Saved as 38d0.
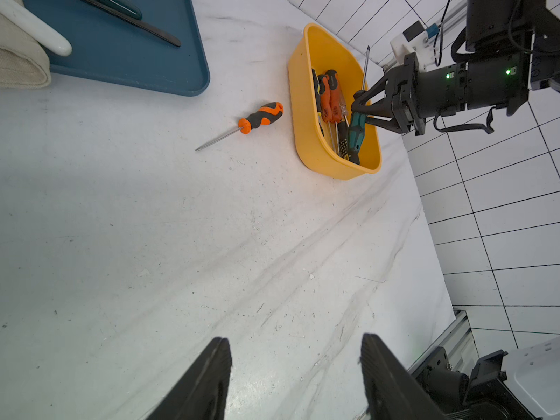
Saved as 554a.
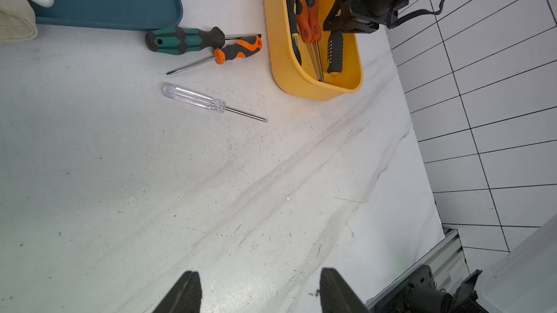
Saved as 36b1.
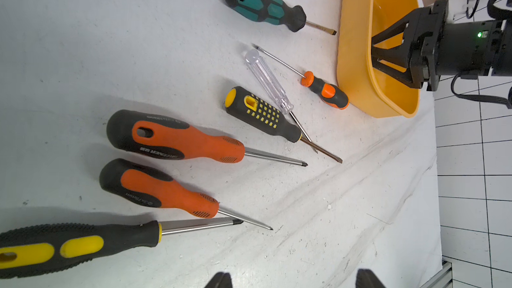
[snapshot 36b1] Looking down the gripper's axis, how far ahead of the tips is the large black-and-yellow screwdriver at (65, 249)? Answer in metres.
0.027 m.

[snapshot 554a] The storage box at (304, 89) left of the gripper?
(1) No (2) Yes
1

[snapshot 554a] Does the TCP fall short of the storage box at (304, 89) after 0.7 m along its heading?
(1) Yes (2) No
2

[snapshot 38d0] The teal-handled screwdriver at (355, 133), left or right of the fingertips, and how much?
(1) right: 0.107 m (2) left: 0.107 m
1

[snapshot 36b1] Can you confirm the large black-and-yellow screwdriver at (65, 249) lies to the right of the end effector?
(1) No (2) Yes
1

